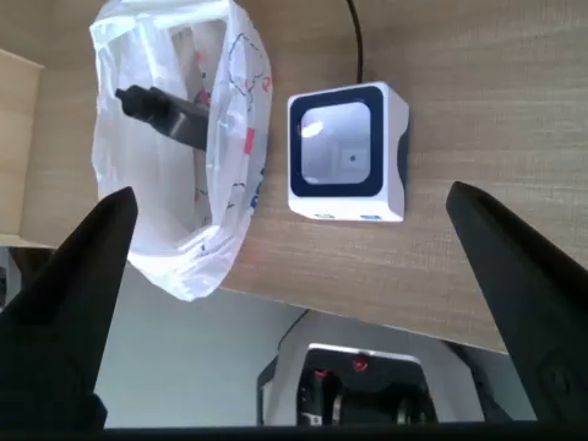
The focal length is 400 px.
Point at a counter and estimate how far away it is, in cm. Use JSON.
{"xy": [529, 159], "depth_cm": 30.8}
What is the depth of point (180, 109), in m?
0.400
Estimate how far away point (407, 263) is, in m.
0.346
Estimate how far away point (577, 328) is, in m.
0.072
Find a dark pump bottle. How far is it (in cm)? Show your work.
Pixel: (162, 113)
Endpoints: (156, 131), (171, 96)
Apparent span = sqrt((171 - 156)^2 + (131 - 96)^2) = 38 px
Actual span ≈ 3.8 cm
Distance = focal length * actual span / apparent span = 400 * 3.8 / 38 = 40.0 cm
